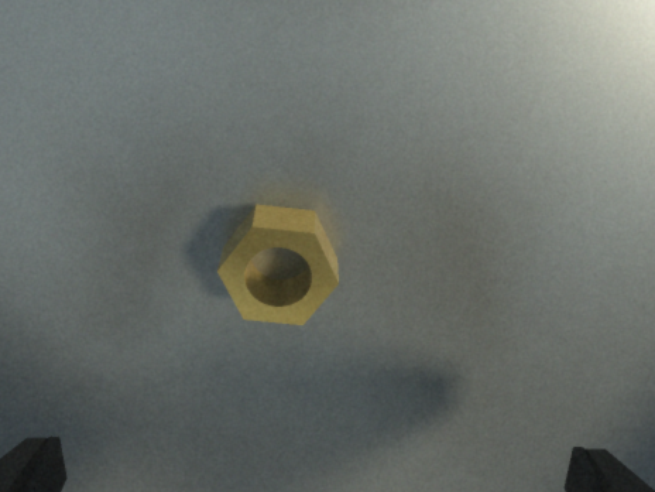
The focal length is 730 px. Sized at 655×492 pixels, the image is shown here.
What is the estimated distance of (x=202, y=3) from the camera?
0.10 meters

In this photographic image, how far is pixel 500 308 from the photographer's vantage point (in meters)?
0.12

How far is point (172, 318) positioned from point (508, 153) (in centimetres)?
6.1

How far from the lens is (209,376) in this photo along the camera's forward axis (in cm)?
12.9

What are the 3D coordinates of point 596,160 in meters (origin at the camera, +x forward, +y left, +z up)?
(0.112, -0.041, 0.013)

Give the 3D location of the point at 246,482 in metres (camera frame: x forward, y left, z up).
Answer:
(0.140, 0.015, -0.045)

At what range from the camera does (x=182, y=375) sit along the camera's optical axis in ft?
0.42

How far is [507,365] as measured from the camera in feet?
0.42

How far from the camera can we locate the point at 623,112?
0.11 metres

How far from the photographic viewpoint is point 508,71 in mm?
105

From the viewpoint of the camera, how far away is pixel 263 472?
139 mm
